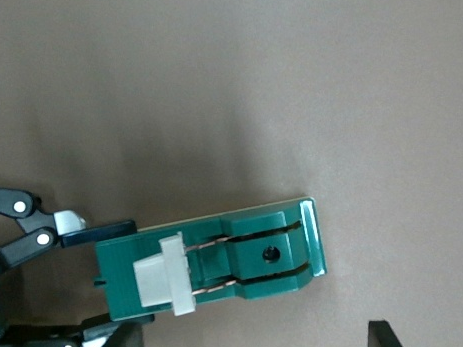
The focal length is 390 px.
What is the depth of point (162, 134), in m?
0.23
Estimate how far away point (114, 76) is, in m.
0.23
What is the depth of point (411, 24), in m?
0.24
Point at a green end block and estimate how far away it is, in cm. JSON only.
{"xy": [260, 252], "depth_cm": 19.1}
